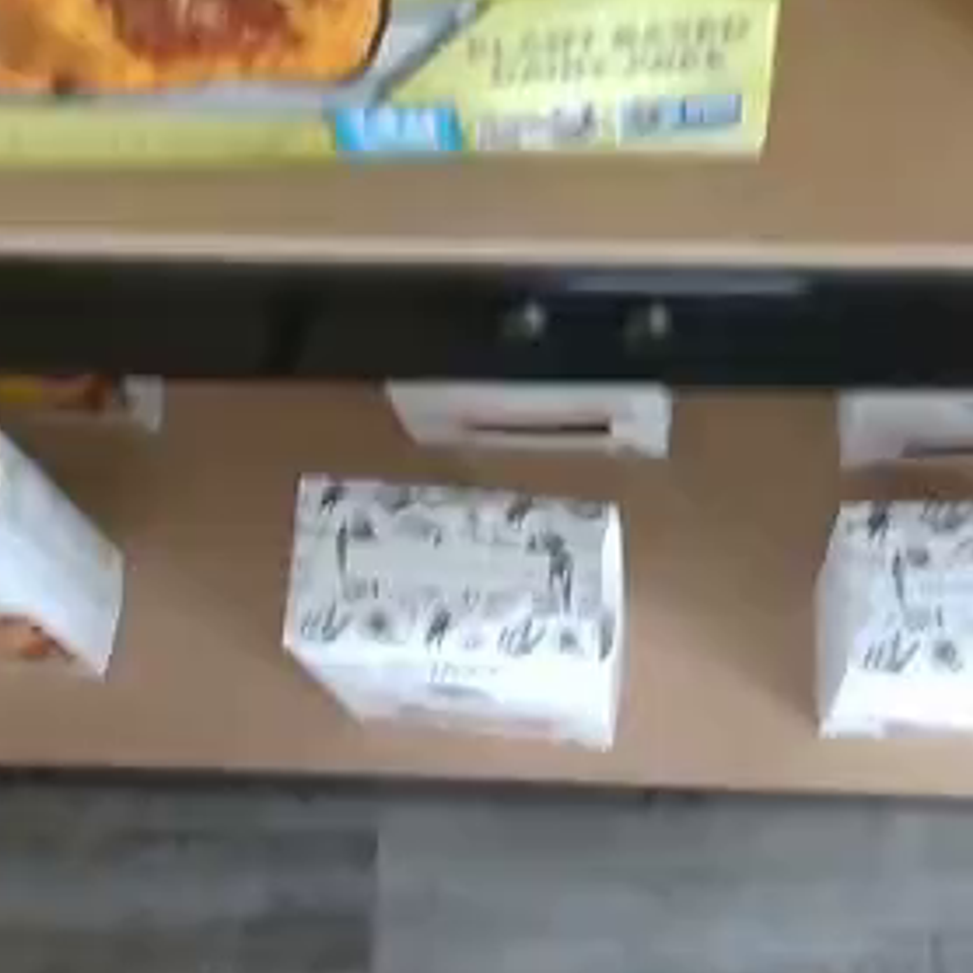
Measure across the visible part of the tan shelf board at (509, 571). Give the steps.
Real size: about 15.2 cm
Endpoints: (503, 777), (513, 458)
Apparent size = sqrt((513 - 503)^2 + (777 - 458)^2) = 319 px
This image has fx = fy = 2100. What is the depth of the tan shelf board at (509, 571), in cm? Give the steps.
Distance from the camera = focal length * real size / apparent size = 2100 * 15.2 / 319 = 100.1 cm
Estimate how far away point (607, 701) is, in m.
0.88
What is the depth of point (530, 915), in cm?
102.0
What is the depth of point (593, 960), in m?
1.01
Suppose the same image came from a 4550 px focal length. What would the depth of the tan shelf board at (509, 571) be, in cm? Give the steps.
Distance from the camera = focal length * real size / apparent size = 4550 * 15.2 / 319 = 216.8 cm
